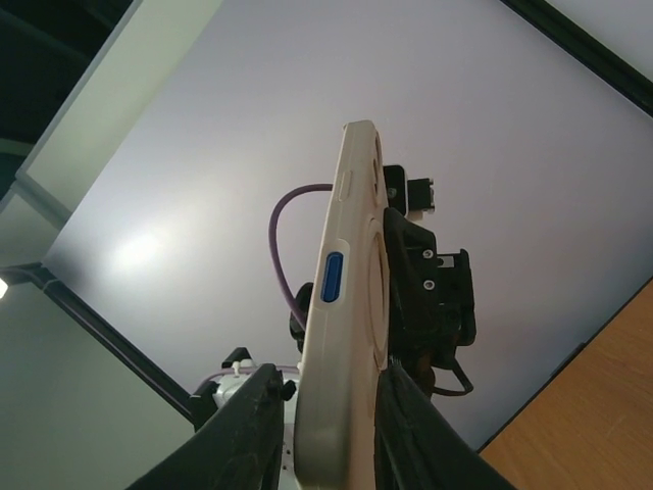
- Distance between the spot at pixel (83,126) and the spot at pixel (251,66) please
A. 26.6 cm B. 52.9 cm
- B. 52.9 cm
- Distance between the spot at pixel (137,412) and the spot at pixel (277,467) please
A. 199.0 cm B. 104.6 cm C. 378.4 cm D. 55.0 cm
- B. 104.6 cm
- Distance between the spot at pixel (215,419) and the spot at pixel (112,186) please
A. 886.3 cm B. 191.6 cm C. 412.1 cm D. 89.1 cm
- D. 89.1 cm
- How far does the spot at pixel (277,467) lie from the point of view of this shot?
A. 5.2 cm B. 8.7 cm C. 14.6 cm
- B. 8.7 cm
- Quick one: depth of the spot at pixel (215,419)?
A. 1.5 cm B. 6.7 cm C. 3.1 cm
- B. 6.7 cm
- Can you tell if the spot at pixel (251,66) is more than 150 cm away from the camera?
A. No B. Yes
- A. No
